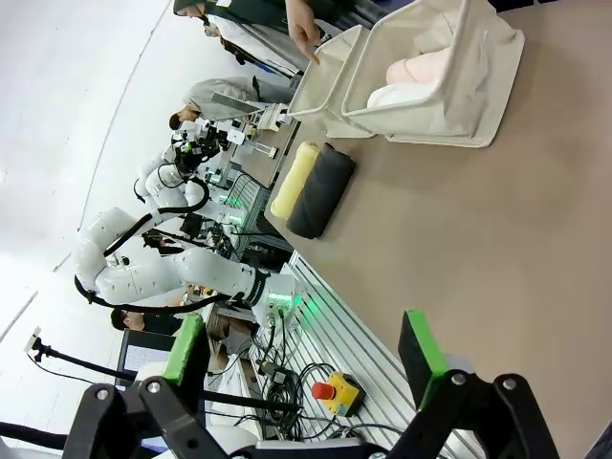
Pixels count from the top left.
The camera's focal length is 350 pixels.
Relative to the pale pink towel seen at (426, 65), how far back does the point at (5, 230) sit?
A: 286 cm
B: 165 cm
A
what depth is the point at (555, 230) at
A: 31 cm
B: 20 cm
A
Is the point at (222, 417) located more distant from the camera compared to the point at (208, 55)?
A: No
B: Yes
A
